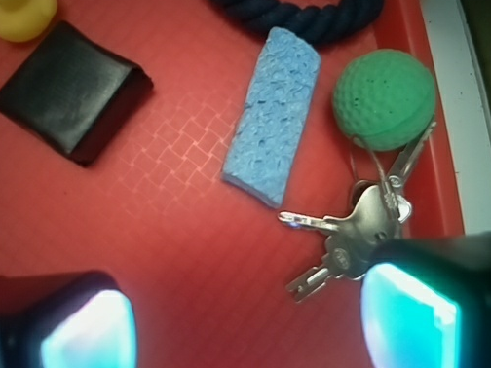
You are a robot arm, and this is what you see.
1. Would shifting the green ball a little to the right in the picture bring it closer to the blue sponge there?
A) yes
B) no
B
2. Cutting a strip off one side of this photo to lose the green ball but keep the blue sponge, which side should I cut, right or left?
A) right
B) left
A
3. Suppose the photo is turned upside down. Does the blue sponge end up nearer the bottom than the green ball?
A) yes
B) no
B
